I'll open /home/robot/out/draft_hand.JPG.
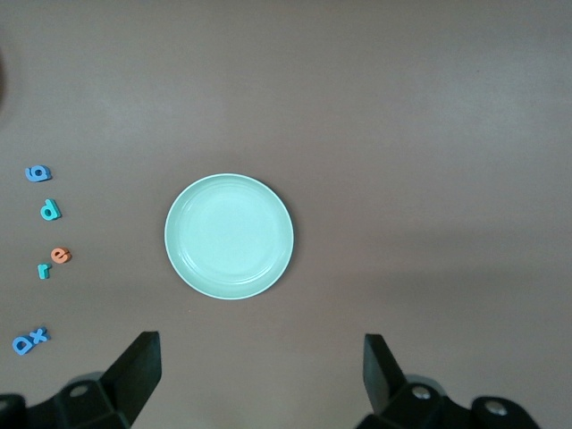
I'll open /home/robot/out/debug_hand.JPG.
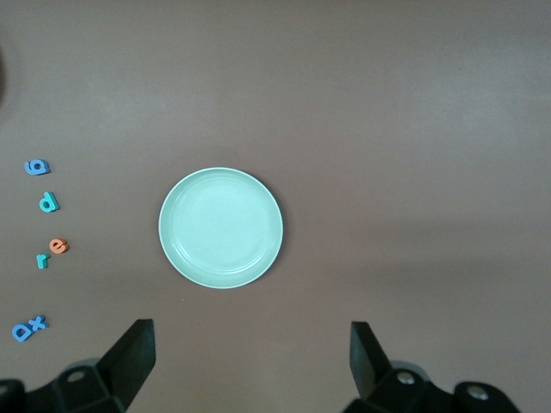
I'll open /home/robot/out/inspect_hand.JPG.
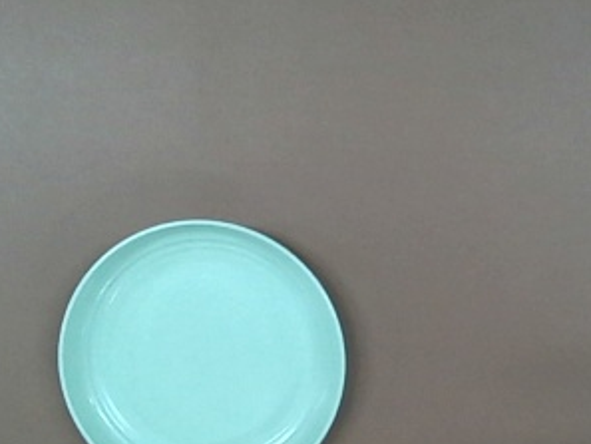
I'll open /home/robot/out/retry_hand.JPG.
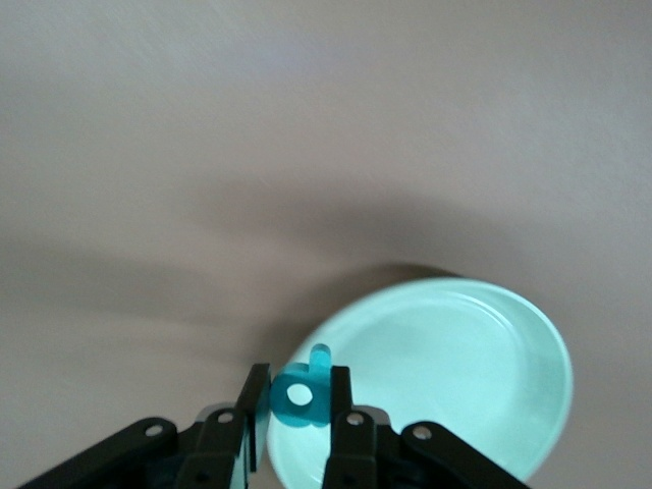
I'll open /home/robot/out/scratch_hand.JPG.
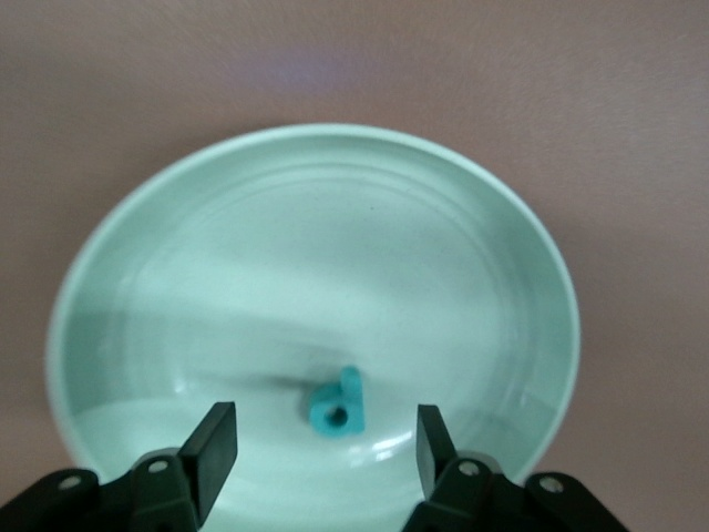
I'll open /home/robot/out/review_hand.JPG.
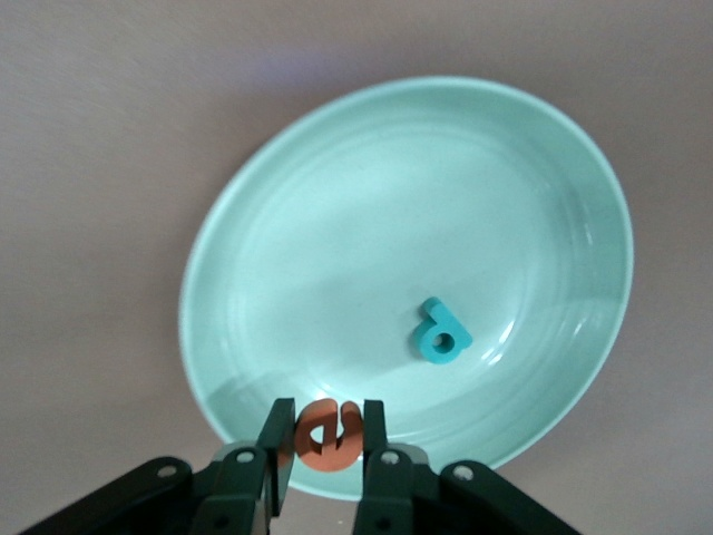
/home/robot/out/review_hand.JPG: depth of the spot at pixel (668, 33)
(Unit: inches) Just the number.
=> 7.4
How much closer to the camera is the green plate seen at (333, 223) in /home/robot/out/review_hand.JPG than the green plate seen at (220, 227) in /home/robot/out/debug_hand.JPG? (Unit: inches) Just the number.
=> 14.5
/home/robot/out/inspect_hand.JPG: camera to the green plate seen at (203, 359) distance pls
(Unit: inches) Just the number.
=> 21.6
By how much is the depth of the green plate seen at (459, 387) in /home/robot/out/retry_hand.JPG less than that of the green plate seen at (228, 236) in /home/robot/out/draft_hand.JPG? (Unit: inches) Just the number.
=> 11.0
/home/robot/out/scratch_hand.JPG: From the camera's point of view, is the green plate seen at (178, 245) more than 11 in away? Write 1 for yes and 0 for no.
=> 0
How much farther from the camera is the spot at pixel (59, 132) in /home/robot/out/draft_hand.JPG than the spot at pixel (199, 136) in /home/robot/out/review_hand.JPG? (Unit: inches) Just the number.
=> 14.6
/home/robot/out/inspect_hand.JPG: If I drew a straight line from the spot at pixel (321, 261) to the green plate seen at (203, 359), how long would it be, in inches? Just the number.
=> 4.3
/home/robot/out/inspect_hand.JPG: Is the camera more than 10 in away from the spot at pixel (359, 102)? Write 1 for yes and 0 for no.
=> 1
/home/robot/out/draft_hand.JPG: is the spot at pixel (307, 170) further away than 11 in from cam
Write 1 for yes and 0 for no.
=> 1
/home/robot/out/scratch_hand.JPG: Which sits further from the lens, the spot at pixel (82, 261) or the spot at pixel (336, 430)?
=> spot at pixel (336, 430)
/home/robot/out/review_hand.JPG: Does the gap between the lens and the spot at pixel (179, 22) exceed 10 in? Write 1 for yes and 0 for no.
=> 0
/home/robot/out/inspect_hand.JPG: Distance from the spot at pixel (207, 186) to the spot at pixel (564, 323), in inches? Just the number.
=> 10.6
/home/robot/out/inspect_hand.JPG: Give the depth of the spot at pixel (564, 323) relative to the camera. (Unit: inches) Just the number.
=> 21.0
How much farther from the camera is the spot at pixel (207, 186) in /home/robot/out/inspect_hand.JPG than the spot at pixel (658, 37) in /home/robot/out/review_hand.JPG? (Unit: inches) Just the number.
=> 14.2
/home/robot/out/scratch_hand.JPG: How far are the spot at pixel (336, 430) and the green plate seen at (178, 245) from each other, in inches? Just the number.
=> 4.1
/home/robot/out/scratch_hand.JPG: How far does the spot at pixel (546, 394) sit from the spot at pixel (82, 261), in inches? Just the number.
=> 7.3
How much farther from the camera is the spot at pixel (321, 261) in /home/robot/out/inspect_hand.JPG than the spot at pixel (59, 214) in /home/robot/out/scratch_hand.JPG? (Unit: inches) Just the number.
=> 15.1
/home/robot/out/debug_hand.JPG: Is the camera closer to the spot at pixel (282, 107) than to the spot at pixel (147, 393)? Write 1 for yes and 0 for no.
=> 1
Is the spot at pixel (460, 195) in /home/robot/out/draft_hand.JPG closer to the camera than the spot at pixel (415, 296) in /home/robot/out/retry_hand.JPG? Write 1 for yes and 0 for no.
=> 0
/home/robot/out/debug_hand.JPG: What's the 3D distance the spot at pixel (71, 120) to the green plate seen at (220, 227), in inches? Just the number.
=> 11.7
